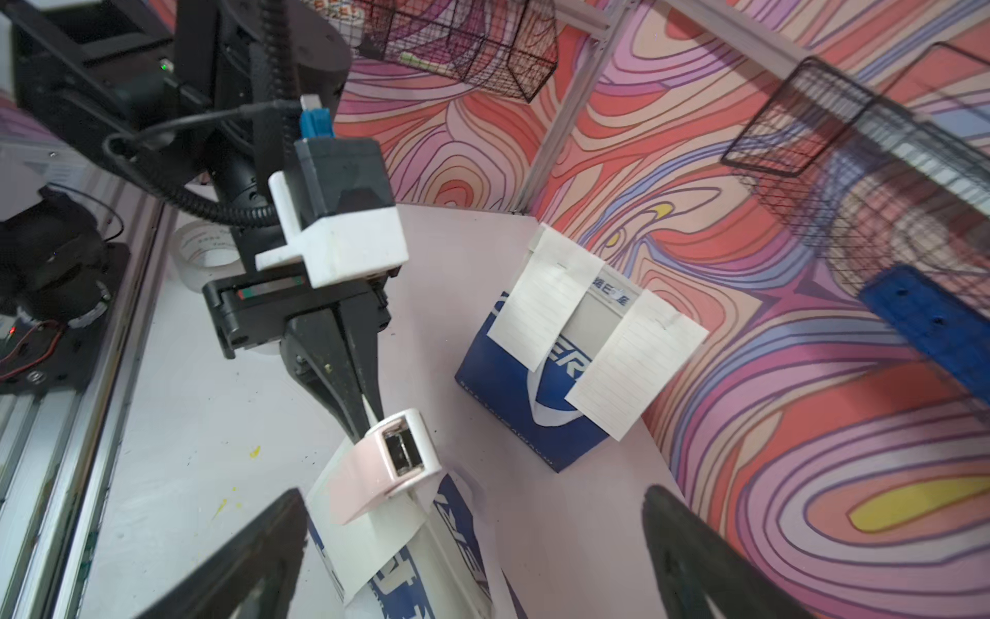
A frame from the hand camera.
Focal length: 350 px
the small pink stapler left-right offset from the jaws (centimeters; count right as positive):
-3.6
fingertip-to-lined receipt at [562, 269] lateral offset (centimeters; use signs: + is right):
8.9
forward fingertip travel left to the small pink stapler (centimeters):
3.5
sensor-to-lined receipt at [562, 269] distance (centimeters):
38.4
